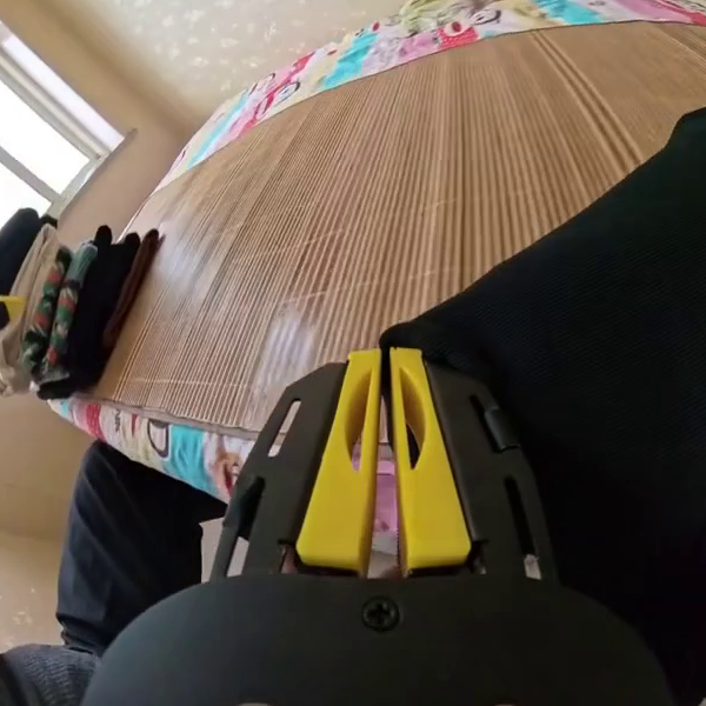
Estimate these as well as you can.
Input: Please report the distance between the lens and point (287, 106). (in metres)
Output: 0.838 metres
Input: Please report the distance between the lens and point (239, 99). (in metres)
Output: 1.433 metres
Input: Please report the distance between the lens and point (292, 214). (in metres)
Output: 0.465 metres
